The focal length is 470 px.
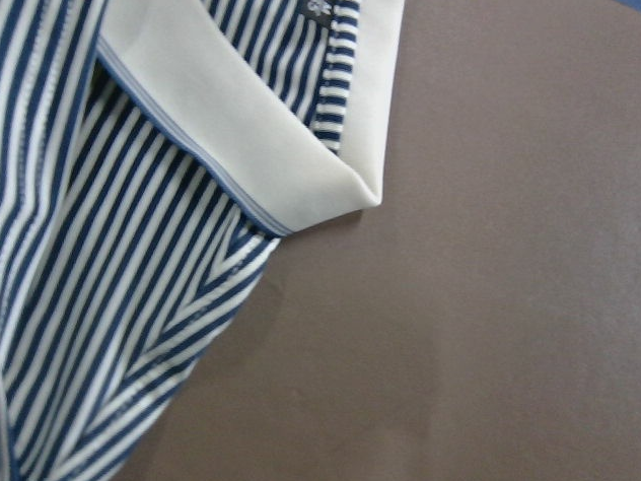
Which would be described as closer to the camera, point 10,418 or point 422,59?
point 10,418

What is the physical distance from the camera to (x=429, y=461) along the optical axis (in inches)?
7.22

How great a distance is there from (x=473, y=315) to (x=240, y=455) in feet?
0.347

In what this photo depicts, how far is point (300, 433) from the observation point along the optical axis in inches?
6.85

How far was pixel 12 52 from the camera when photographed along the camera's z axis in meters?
0.157

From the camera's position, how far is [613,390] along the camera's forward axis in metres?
0.205

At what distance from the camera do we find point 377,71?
189 mm

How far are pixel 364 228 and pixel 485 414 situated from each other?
90 millimetres

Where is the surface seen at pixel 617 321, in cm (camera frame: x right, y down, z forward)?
(13.2, 3.6, 20.9)

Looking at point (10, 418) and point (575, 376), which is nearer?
point (10, 418)

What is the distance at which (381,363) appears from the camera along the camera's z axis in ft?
0.602

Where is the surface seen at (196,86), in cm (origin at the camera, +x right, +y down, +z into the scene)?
(-4.5, -5.6, 17.1)

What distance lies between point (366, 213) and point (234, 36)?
0.283 ft

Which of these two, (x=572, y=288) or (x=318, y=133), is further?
(x=572, y=288)

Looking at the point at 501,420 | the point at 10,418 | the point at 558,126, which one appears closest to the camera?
the point at 10,418

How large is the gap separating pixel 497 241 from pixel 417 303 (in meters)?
0.046

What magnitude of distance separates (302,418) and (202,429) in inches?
1.43

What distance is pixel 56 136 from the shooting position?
16.1 centimetres

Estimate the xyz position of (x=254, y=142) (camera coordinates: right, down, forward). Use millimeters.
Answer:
(-24, -36, 172)

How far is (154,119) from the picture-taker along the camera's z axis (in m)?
0.166

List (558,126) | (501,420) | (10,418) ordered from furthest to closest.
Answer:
(558,126)
(501,420)
(10,418)

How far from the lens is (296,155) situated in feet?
0.568

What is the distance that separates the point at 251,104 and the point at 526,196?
12.4cm
